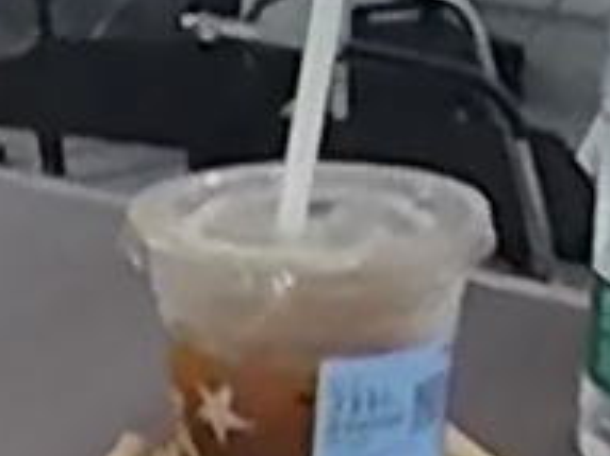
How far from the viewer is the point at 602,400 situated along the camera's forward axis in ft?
1.999

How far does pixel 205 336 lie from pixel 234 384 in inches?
0.57

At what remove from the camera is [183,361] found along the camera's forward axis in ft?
1.620

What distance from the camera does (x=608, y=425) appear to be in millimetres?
611

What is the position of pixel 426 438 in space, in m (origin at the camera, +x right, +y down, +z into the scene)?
(0.032, 0.056, 0.500)

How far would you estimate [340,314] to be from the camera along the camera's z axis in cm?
47.5

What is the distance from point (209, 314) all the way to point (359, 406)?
1.78 inches

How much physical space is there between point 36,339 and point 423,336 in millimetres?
522

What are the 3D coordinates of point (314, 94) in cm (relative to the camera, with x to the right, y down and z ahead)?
(0.2, -3.5, 48.4)

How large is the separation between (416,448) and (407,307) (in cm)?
4.0

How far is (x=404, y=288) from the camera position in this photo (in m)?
0.478

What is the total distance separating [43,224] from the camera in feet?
3.107

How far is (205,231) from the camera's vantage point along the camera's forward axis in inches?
19.30

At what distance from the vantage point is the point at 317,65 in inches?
18.66

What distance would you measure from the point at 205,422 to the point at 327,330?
0.139ft

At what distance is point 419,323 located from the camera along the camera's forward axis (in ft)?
1.592

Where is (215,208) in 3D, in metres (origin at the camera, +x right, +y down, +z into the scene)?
(-0.025, -0.005, 0.515)
